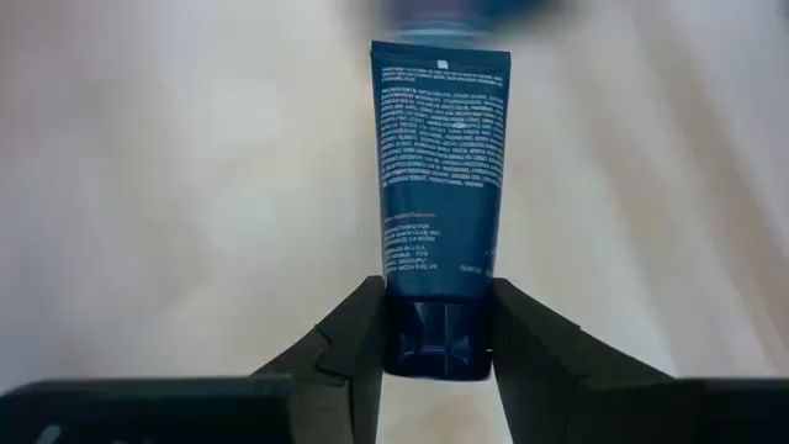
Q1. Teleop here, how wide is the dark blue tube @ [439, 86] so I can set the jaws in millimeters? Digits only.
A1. 28

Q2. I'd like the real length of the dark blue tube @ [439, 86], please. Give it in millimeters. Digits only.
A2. 78

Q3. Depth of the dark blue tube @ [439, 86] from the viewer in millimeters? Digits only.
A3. 96

